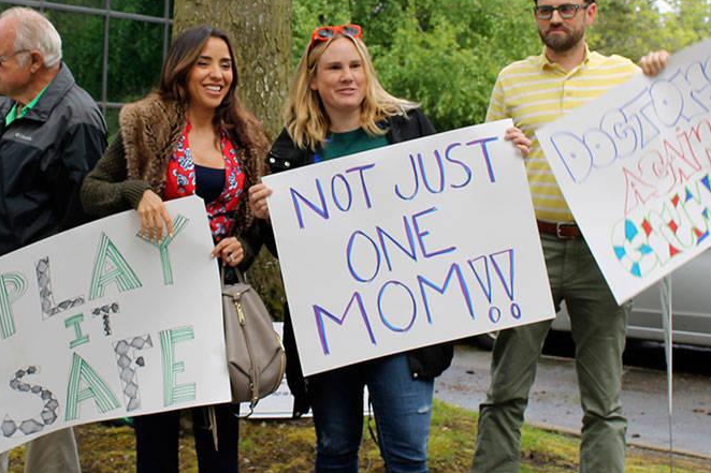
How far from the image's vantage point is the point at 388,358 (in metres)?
3.70

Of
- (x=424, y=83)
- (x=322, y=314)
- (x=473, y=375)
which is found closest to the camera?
(x=322, y=314)

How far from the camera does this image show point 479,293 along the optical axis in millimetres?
3807

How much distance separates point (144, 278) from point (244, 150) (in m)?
0.54

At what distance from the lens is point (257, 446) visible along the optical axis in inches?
213

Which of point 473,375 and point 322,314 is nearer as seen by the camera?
point 322,314

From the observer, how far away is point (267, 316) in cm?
379

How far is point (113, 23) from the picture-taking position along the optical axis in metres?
20.0

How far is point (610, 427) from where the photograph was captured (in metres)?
4.19

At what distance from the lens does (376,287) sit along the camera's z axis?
12.3 ft

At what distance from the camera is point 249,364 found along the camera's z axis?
3657 millimetres

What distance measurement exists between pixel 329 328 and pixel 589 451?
1171 mm

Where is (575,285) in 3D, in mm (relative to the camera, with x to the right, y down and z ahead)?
(776, 172, 4166)

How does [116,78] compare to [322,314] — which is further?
[116,78]

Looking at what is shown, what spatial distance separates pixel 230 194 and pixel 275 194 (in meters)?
0.17

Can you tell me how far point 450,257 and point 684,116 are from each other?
106cm

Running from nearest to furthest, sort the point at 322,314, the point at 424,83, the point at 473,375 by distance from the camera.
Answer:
the point at 322,314 → the point at 473,375 → the point at 424,83

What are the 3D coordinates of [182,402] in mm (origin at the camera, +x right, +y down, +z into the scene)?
(-546, 522, 3607)

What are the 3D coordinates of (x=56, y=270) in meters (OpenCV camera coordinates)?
(-0.99, 0.12, 3.75)

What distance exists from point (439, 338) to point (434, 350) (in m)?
0.05

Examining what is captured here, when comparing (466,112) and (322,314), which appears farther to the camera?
(466,112)

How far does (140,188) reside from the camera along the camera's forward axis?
357 cm

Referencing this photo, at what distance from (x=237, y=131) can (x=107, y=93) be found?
16912mm
